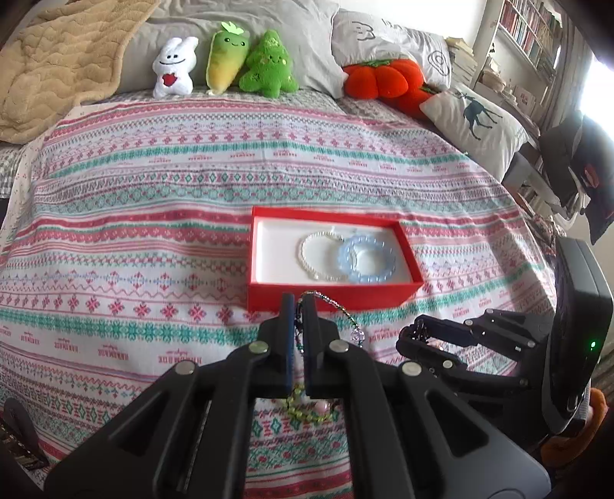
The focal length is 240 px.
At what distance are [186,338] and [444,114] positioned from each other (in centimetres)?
93.3

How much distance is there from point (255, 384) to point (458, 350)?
299 mm

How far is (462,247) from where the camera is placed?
1.165 ft

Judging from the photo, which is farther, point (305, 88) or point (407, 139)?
point (305, 88)

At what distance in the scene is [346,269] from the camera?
0.779ft

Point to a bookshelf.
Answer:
(533, 30)

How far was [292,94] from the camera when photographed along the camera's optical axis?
24.30 inches

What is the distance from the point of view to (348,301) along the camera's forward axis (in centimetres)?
22.4

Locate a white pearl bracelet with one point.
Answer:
(312, 250)

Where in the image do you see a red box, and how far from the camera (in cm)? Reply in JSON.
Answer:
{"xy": [332, 293], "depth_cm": 20.9}

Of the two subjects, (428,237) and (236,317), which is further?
(428,237)

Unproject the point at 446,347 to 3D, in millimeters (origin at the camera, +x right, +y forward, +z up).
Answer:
(186, 230, -132)

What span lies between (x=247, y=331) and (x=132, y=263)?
143 mm

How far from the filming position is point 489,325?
0.441 feet

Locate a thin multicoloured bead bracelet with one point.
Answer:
(345, 315)

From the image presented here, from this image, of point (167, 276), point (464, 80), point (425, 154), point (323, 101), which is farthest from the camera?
point (464, 80)

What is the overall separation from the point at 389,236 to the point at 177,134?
15.18 inches

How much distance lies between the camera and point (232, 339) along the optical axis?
0.209 meters

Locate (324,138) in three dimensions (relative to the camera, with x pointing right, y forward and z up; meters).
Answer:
(0.054, 0.427, 0.201)

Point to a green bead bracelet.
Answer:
(307, 406)

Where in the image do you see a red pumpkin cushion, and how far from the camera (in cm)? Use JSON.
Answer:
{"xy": [378, 78], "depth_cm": 64.4}

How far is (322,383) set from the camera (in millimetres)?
63

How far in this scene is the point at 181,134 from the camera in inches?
14.00
